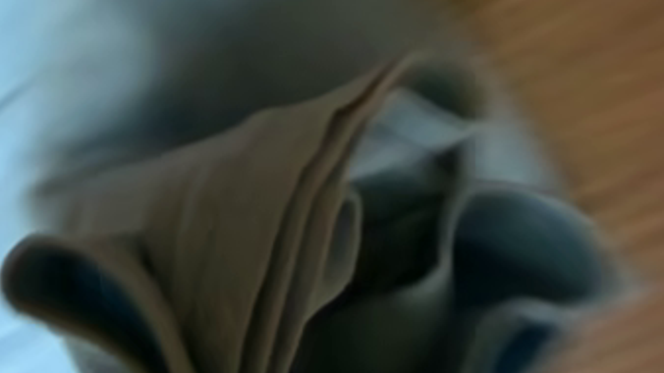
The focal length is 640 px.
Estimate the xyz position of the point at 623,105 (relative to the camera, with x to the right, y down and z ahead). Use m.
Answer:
(0.075, -0.022, 0.182)

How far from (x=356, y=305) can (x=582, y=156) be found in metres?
0.074

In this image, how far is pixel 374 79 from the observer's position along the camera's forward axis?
16.4cm

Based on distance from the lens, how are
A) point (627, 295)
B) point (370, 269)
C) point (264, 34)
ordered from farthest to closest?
point (627, 295) > point (370, 269) > point (264, 34)

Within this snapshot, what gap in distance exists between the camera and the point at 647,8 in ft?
0.560

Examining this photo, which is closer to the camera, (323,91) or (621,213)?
(323,91)

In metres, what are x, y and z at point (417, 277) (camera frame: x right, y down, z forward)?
(0.022, 0.025, 0.183)

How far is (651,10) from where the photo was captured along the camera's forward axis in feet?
0.561

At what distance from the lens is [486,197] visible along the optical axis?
0.185 metres

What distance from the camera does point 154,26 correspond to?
0.512 feet

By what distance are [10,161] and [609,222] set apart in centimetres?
17.1

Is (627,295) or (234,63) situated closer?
(234,63)

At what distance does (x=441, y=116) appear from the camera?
0.567 feet

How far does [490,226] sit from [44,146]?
12.7cm

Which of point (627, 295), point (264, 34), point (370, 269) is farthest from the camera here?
point (627, 295)

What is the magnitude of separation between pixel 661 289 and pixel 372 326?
89mm

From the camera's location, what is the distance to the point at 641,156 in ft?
0.619

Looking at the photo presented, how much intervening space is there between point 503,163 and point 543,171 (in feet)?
0.038

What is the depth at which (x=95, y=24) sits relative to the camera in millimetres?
154

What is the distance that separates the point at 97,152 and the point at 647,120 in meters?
0.148

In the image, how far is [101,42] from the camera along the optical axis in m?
0.156

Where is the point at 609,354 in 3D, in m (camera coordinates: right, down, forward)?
(0.084, 0.051, 0.218)

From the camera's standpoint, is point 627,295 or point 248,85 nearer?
point 248,85
